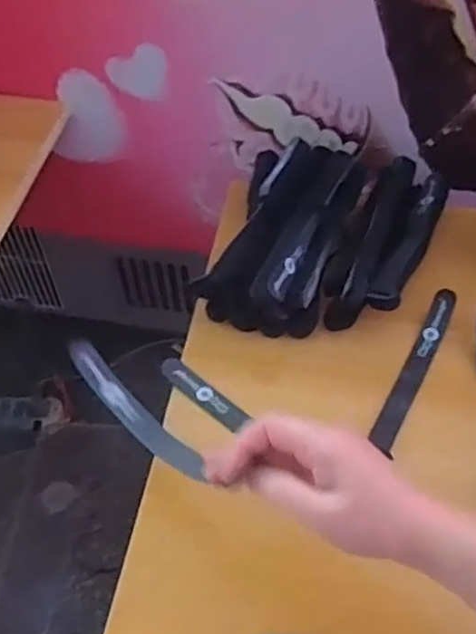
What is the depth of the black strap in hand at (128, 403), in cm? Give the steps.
Edge pixels: (68, 345), (203, 482)
Actual size ~ 13.1 cm
Size in pixels = sqrt((203 - 68)**2 + (482 - 345)**2) = 192 px
Focal length ~ 640 px
Depth = focal length * actual size / size in pixels = 640 * 13.1 / 192 = 43.7 cm
